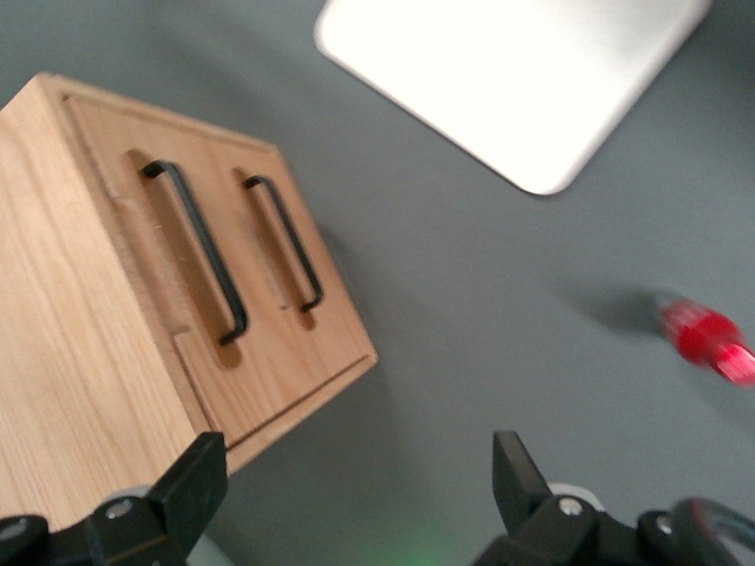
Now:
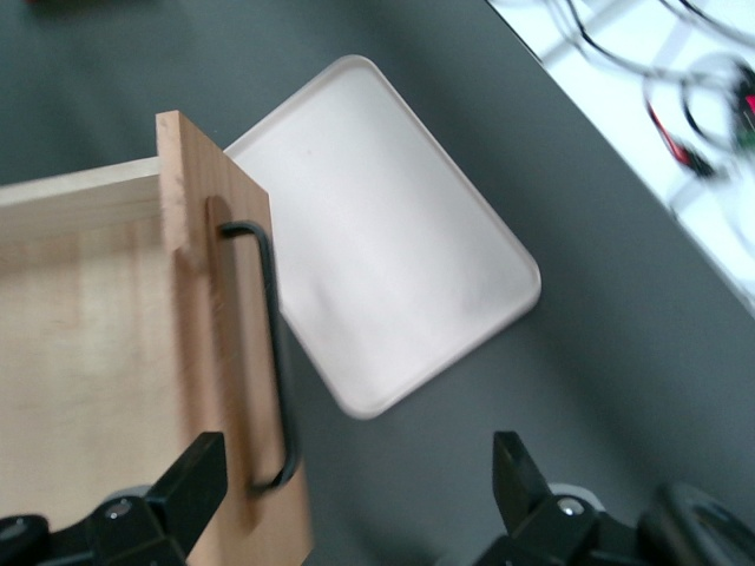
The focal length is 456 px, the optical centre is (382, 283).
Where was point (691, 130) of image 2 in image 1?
out of view
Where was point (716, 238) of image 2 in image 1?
out of view
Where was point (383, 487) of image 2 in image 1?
[588, 259]
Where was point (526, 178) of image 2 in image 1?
out of view
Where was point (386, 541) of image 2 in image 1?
[604, 306]
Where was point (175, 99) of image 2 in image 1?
out of view
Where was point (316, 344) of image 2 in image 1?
[482, 151]
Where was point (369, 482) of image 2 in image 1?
[572, 259]
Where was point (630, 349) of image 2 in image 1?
out of view
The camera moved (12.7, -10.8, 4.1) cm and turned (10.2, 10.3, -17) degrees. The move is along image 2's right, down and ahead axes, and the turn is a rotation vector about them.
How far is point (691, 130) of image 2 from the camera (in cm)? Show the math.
In image 1: out of view, so can't triangulate
Estimated depth ≈ 51.4 cm
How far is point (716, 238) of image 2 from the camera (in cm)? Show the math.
In image 1: out of view, so can't triangulate
Estimated depth ≈ 49.6 cm
